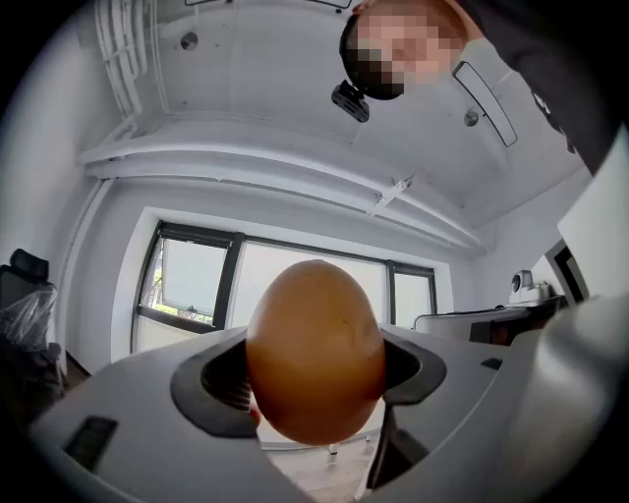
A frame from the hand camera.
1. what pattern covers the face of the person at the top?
blurry square pixels
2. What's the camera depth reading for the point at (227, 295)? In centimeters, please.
Around 108.3 centimeters.
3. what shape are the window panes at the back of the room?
roughly rectangular
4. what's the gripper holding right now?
it's holding a brown egg between its jaws.
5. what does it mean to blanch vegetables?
boil briefly, then cool in ice water
